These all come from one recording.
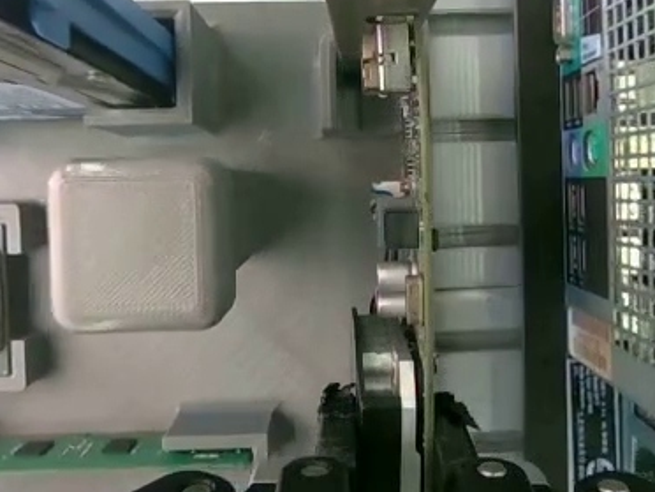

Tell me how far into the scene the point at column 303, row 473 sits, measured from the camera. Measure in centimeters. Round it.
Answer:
approximately 11 cm
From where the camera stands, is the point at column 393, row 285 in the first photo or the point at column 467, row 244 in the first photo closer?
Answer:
the point at column 393, row 285 in the first photo
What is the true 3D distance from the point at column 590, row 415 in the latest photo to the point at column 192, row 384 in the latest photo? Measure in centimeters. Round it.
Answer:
approximately 15 cm
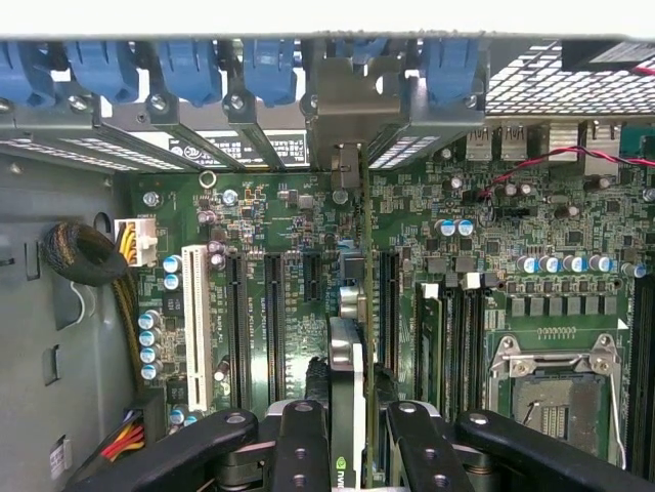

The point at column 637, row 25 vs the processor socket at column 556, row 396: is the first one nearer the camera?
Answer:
yes
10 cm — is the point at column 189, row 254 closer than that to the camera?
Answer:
no
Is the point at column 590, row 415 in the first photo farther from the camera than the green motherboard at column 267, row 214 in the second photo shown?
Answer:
yes
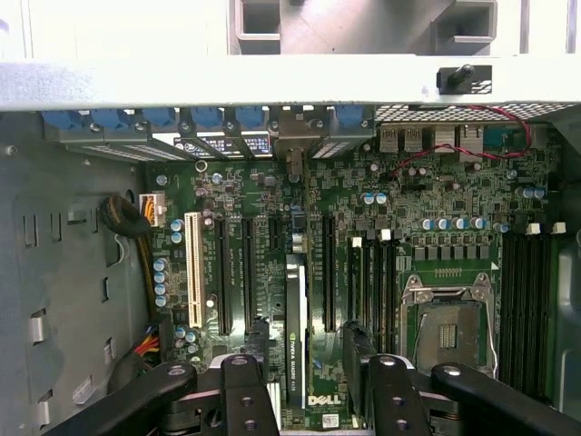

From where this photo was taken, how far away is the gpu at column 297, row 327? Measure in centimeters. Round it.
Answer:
approximately 21 cm
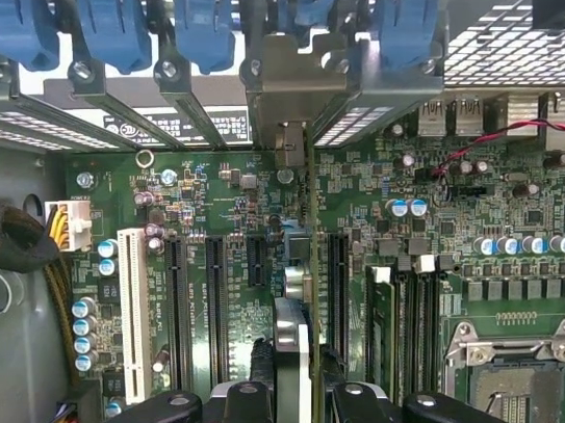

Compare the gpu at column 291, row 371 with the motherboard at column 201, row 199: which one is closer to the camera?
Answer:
the gpu
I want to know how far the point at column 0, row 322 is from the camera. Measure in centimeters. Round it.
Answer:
approximately 16 cm
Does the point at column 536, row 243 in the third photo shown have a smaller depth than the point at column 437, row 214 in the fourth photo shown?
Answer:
no
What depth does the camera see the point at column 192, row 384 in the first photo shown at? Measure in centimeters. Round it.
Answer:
approximately 26 cm
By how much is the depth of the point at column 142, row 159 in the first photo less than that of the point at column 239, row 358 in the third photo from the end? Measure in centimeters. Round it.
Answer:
10 cm
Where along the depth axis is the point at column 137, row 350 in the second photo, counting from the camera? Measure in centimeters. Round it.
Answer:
approximately 21 cm
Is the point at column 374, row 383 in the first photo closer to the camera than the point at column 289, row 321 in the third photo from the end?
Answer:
yes
